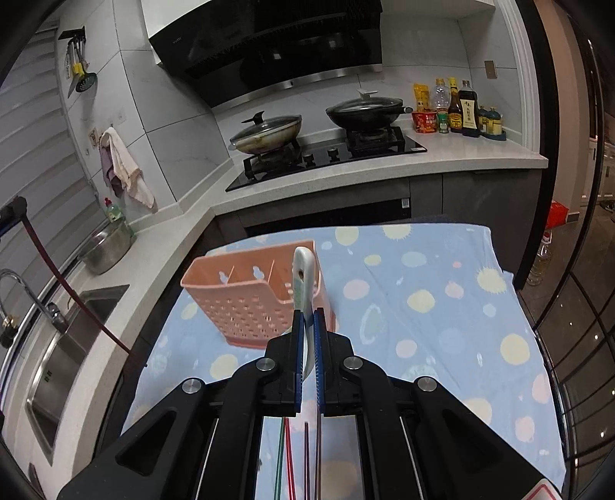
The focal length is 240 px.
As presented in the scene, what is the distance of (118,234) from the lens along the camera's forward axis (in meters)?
0.663

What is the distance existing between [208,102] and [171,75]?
278mm

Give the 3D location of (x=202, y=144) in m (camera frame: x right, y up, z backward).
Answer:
(-0.509, 0.542, -0.962)

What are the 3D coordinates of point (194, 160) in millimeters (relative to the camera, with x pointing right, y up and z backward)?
(-506, 435, -904)

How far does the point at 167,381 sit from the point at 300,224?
0.633 metres

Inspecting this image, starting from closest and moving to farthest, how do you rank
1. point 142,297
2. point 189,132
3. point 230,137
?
point 142,297 < point 189,132 < point 230,137

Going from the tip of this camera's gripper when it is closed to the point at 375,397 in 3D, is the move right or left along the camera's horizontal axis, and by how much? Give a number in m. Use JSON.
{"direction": "right", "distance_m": 0.017}

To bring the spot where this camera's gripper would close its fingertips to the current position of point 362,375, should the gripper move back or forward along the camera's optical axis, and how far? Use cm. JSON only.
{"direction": "back", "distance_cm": 6.3}

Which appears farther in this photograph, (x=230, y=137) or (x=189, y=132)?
(x=230, y=137)

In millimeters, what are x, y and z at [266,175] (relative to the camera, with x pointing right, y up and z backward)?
(-163, 315, -857)

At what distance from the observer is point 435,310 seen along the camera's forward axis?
1.058ft

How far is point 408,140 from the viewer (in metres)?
0.807

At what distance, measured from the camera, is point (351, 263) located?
0.456 metres

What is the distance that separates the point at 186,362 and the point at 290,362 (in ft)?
1.248

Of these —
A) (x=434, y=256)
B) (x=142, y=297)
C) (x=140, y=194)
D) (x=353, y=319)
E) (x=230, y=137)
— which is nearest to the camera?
(x=353, y=319)

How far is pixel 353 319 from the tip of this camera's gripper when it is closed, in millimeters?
242

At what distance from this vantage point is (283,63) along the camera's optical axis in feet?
2.639

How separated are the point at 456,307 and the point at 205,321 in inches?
17.58

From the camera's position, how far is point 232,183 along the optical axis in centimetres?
89.2

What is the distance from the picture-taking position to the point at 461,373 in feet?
0.770

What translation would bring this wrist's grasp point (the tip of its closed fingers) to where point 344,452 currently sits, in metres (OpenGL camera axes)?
(0.039, -0.186, -0.076)

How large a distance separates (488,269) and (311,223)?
58.2 cm

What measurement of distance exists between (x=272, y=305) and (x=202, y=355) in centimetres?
19.6

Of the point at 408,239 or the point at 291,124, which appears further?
the point at 291,124

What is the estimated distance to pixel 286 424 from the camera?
0.248 meters

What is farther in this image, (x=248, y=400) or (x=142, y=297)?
(x=142, y=297)

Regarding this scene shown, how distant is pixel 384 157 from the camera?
0.718 meters
